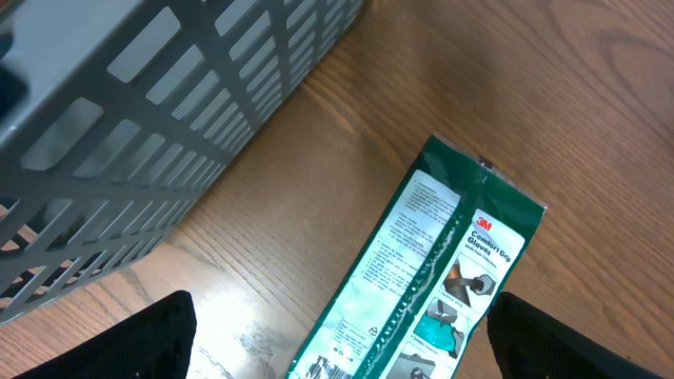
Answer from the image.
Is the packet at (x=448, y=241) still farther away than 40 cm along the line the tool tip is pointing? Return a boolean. false
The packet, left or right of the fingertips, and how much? right 10.4 cm
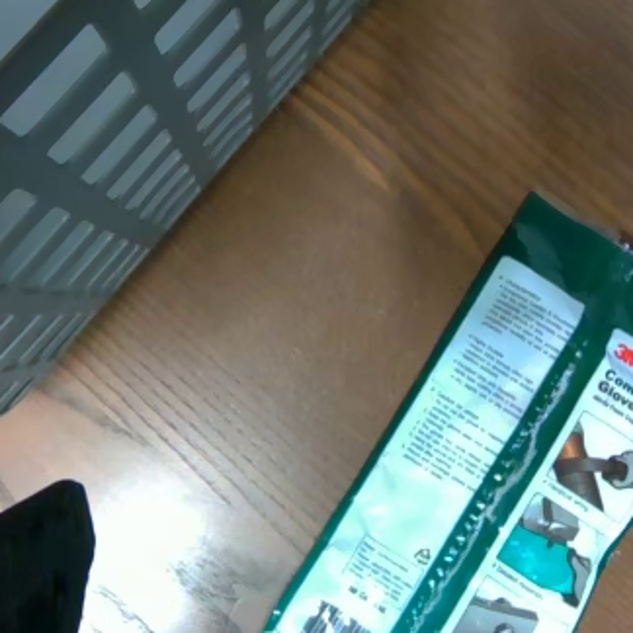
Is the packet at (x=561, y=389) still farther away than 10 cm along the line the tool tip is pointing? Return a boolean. true
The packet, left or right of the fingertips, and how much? right 10.4 cm
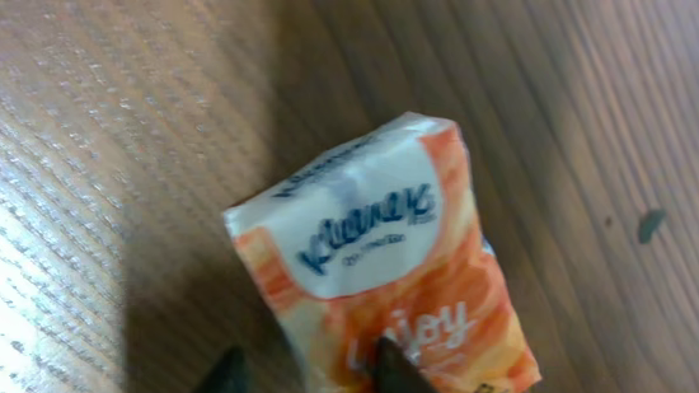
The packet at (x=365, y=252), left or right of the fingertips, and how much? right 1.3 cm
